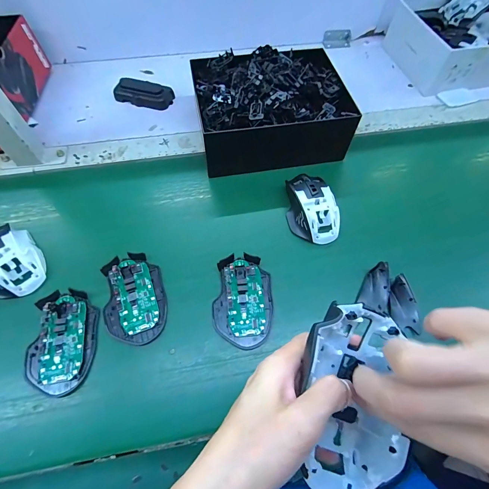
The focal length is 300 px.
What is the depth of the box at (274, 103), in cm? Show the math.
Edge pixels: (202, 135), (361, 112)
True size: about 26.0 cm
Apparent size = sqrt((361 - 202)^2 + (135 - 112)^2) = 161 px
Distance from the camera = focal length * true size / apparent size = 300 * 26.0 / 161 = 48.4 cm
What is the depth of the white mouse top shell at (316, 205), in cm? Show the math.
Edge pixels: (314, 176), (314, 244)
True size: about 9.8 cm
Apparent size = 244 - 176 = 68 px
Distance from the camera = focal length * true size / apparent size = 300 * 9.8 / 68 = 43.2 cm
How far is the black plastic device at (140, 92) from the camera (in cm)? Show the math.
Edge pixels: (113, 88), (174, 99)
True size: about 11.4 cm
Apparent size = sqrt((174 - 113)^2 + (99 - 88)^2) = 62 px
Distance from the camera = focal length * true size / apparent size = 300 * 11.4 / 62 = 55.2 cm
